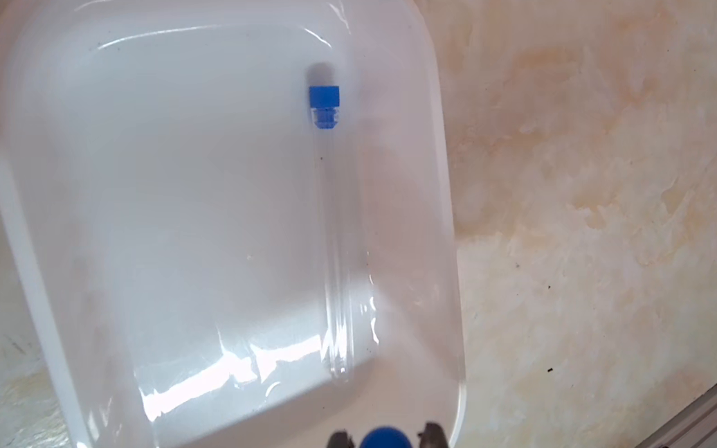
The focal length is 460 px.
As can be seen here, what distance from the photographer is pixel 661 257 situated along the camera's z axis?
17.10 inches

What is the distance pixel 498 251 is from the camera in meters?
0.331

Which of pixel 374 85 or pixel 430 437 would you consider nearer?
pixel 430 437

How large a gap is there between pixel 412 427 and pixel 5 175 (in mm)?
219

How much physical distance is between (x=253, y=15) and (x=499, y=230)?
0.211 meters

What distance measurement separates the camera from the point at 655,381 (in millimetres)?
467

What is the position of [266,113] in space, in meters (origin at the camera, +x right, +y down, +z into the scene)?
(-0.046, -0.052, 0.231)

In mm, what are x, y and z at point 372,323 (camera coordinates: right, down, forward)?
(9, 55, 287)

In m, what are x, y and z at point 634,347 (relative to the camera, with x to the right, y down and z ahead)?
(0.260, 0.107, 0.438)

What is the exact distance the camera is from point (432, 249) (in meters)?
0.229

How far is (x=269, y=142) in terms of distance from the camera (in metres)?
0.235

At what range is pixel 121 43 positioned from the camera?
0.197m

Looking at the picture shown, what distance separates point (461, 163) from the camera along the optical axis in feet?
0.984

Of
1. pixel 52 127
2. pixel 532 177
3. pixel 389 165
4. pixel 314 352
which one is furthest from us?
pixel 532 177

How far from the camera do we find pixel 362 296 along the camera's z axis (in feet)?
0.921

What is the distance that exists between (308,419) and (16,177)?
0.195 meters

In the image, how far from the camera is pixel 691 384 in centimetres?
50.5

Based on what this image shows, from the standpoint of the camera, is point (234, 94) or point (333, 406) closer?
point (234, 94)

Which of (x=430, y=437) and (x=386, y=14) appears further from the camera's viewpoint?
(x=386, y=14)

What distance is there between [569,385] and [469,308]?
144 mm

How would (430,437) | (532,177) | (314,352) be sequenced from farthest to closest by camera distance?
(532,177), (314,352), (430,437)

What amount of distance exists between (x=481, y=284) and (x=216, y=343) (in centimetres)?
18.1

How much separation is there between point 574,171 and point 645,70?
0.111 metres
